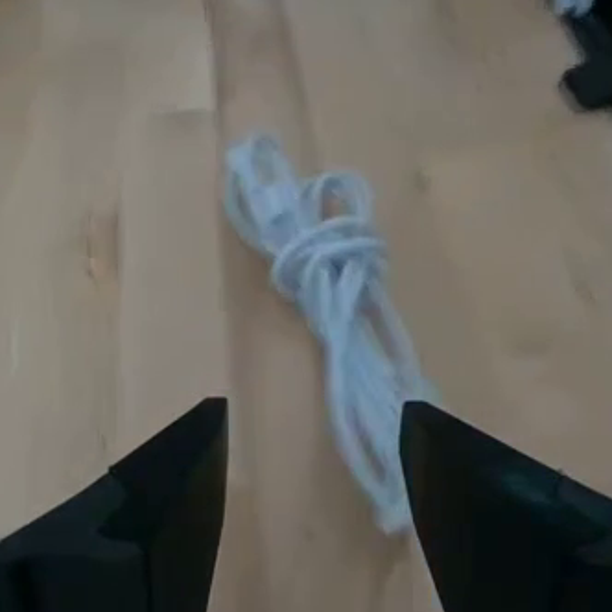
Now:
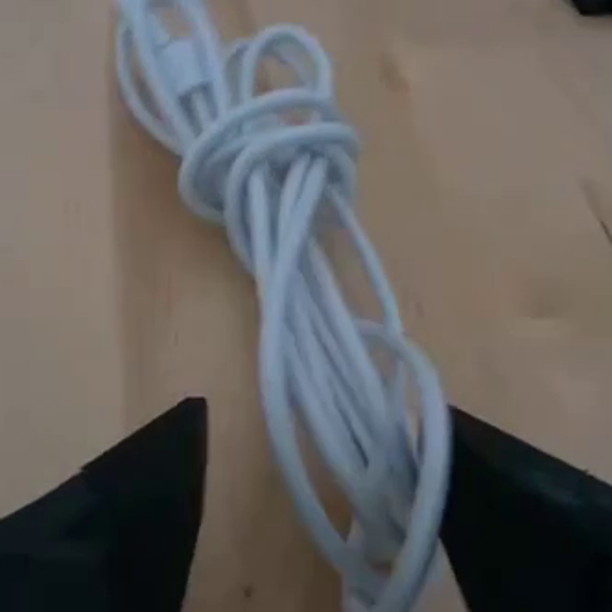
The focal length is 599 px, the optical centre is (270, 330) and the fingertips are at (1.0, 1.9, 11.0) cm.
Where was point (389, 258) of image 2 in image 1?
[414, 321]
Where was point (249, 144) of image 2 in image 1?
[317, 251]
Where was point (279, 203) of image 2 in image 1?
[337, 289]
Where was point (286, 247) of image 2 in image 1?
[341, 318]
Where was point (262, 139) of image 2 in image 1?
[325, 247]
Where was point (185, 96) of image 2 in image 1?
[275, 220]
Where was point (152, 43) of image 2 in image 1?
[251, 186]
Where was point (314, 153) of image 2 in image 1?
[360, 256]
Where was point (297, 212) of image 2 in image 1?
[348, 295]
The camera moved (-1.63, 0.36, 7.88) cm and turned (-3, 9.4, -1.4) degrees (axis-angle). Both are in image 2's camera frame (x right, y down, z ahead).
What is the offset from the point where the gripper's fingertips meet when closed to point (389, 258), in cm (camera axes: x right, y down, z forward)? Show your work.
Match in image 1: (414, 321)
Lens distortion: small
With the camera's turn undone = (414, 321) rotated by (3, -9.4, 1.4) degrees = (314, 292)
Parallax in x = 314 - 389 = -75 px
Pixels from centre = 314 - 270 = 44 px
Depth = (focal length × move right - pixels from centre × move ahead) / parallax = (599 × (-1.63) - 44 × 7.88) / (-75) = (-976.37 - 346.72) / (-75) = -1323.09 / (-75) = 17.6 cm
Right of the camera = (x - centre x) × depth / focal length = (389 - 270) × 17.6 / 599 = 3.5 cm
Down from the camera = (y - centre y) × depth / focal length = (258 - 330) × 17.6 / 599 = -2.1 cm
Offset = (right, down, depth) - fingertips = (3.5, -2.1, 17.6) - (1.0, 1.9, 11.0) = (2.5, -4.0, 6.6) cm
Would the fingertips close on that exact spot? no
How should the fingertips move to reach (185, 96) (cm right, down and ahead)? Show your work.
Match in image 1: (275, 220)
Lens distortion: small
With the camera's turn undone = (275, 220) rotated by (3, -9.4, 1.4) degrees = (179, 185)
Parallax in y = 185 - 96 = 89 px
Pixels from centre = 185 - 330 = -145 px
Depth = (focal length × move down - pixels from centre × move ahead) / parallax = (599 × 0.36 - (-145) × 7.88) / 89 = (215.64 - (-1142.6)) / 89 = 1358.24 / 89 = 15.3 cm
Right of the camera = (x - centre x) × depth / focal length = (185 - 270) × 15.3 / 599 = -2.2 cm
Down from the camera = (y - centre y) × depth / focal length = (96 - 330) × 15.3 / 599 = -6.0 cm
Offset = (right, down, depth) - fingertips = (-2.2, -6.0, 15.3) - (1.0, 1.9, 11.0) = (-3.2, -7.9, 4.3) cm
Would the fingertips close on that exact spot? no
